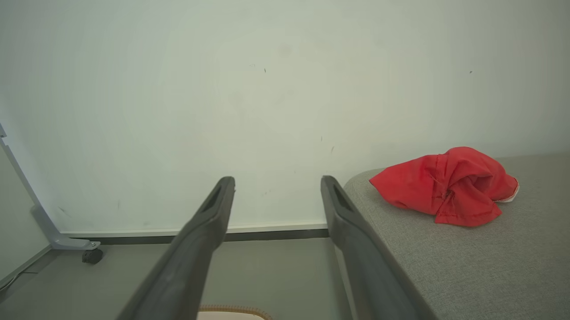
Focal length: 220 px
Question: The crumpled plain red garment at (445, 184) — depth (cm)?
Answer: It's roughly 31.3 centimeters from the lens.

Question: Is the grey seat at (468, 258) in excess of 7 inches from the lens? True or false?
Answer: True

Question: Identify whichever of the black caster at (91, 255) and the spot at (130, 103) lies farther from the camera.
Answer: The black caster at (91, 255) is deeper.

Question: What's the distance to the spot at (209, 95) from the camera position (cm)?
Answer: That's 61.3 centimeters.

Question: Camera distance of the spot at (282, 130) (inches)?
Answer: Close to 25.3 inches.

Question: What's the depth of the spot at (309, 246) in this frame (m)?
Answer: Estimated at 0.763 meters.

